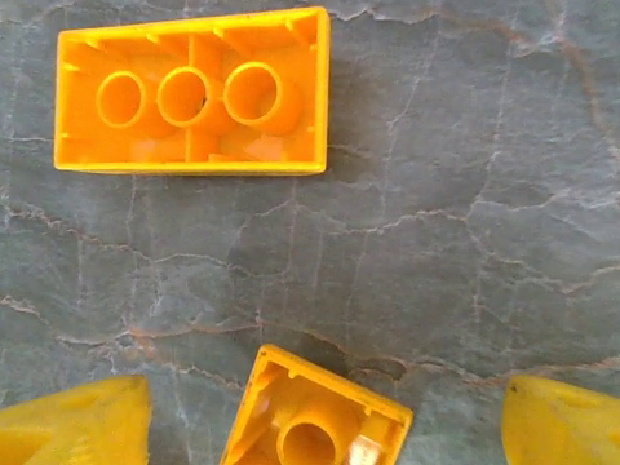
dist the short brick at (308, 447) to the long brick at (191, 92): 79 mm
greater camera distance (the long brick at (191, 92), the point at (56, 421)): The long brick at (191, 92)
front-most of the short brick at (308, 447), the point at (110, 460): The point at (110, 460)
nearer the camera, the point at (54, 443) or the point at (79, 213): The point at (54, 443)
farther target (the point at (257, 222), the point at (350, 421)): The point at (257, 222)
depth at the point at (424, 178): 113 mm
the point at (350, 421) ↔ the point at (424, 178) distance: 54 mm
